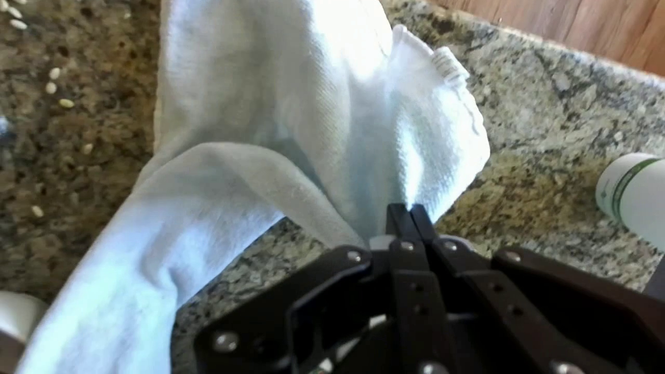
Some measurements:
From the viewpoint of this photo, the spot at (464, 137) is 154 millimeters away.
The spot at (407, 257) sits 120 millimeters from the camera.
Looking through the camera, the spot at (487, 271) is about 105 millimeters away.
The depth at the spot at (606, 243) is 376 millimeters.
The camera sees the spot at (375, 200) at a depth of 165 millimeters.
